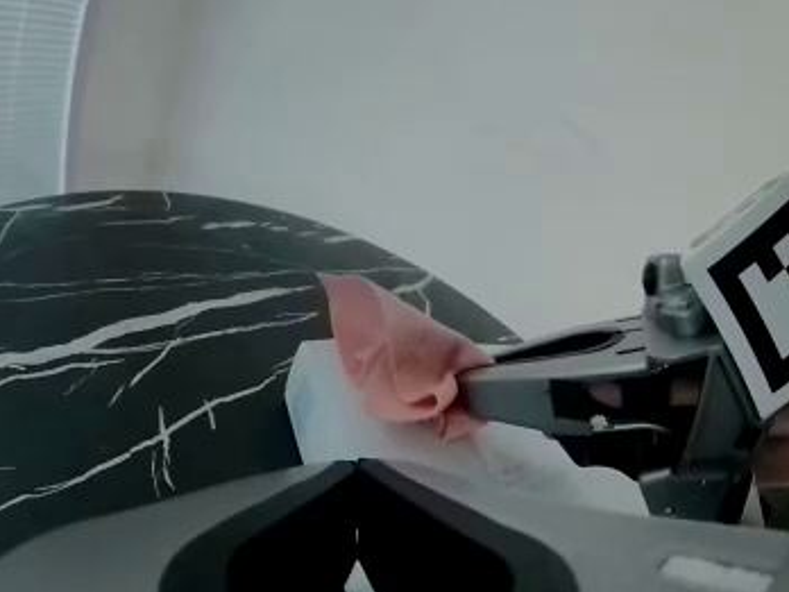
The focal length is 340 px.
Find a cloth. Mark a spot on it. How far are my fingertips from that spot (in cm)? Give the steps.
Where the fingertips would meet: at (382, 442), depth: about 11.0 cm
Cloth: at (391, 348), depth: about 18.5 cm
Ahead = object depth - fingertip depth = 18.5 - 11.0 = 7.5 cm
Right of the fingertips: about 0.9 cm
Down from the fingertips: about -1.9 cm
Distance = sqrt(ahead^2 + right^2 + down^2) = sqrt(7.5^2 + 0.9^2 + (-1.9)^2) = 7.8 cm
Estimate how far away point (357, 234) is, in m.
0.87
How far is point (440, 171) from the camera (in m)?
0.75
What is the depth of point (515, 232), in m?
0.73
